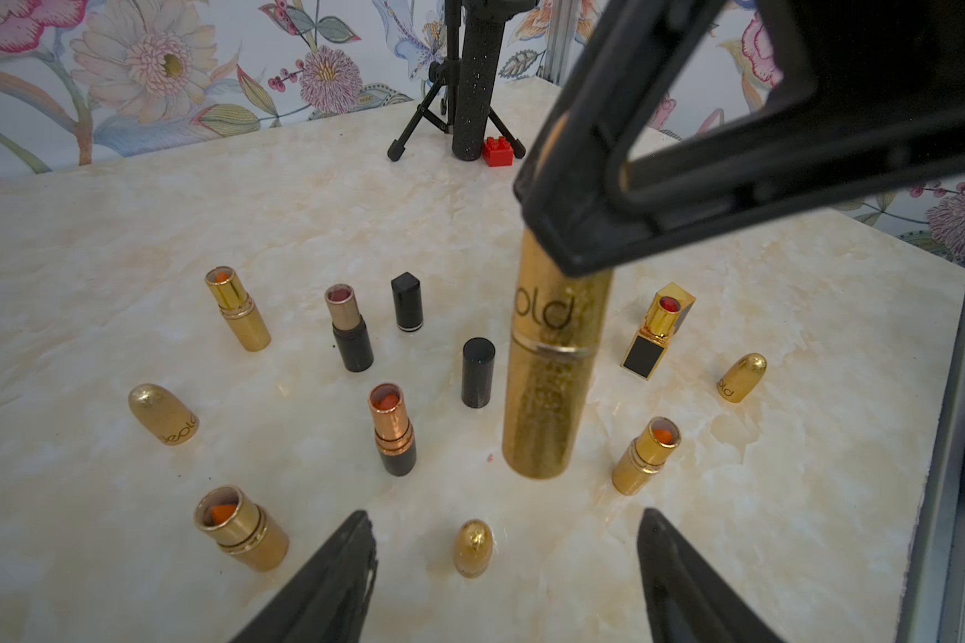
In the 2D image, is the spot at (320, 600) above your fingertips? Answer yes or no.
No
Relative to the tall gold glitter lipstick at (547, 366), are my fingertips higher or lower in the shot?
Lower
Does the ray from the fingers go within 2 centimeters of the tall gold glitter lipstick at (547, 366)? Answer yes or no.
No
